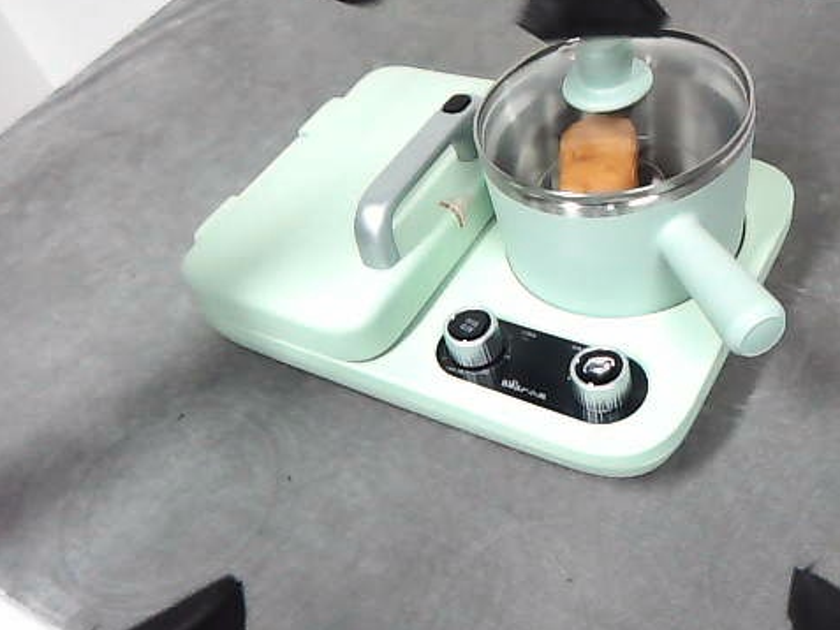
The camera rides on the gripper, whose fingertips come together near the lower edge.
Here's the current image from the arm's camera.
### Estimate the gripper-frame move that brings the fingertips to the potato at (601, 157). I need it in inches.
1.8 inches to the right; 1.7 inches up; 14.0 inches forward

